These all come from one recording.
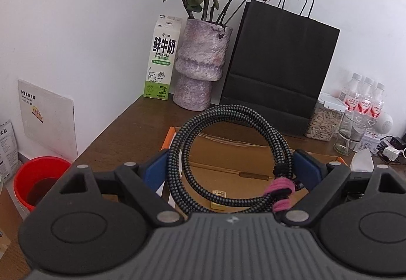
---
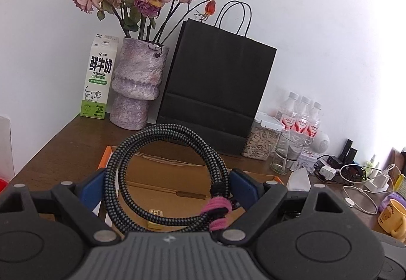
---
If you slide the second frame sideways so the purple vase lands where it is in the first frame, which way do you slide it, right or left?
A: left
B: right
B
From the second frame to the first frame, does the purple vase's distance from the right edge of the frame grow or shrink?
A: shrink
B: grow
A
